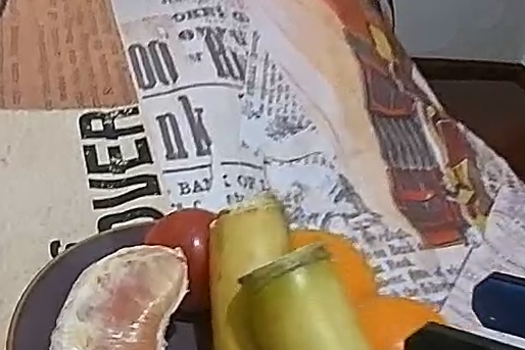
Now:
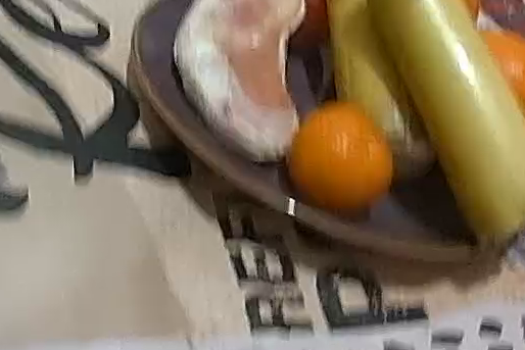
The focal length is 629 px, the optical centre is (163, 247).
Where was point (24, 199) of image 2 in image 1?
out of view
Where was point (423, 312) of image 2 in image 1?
out of view
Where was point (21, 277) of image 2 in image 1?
out of view
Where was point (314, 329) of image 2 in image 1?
out of view
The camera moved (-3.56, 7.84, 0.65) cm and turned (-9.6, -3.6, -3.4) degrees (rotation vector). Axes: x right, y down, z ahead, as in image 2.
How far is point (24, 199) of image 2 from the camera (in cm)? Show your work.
Same point in image 1: out of view, so can't triangulate
Estimated depth ≈ 21.4 cm
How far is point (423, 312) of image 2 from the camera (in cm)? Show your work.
Same point in image 1: out of view, so can't triangulate
Estimated depth ≈ 21.4 cm
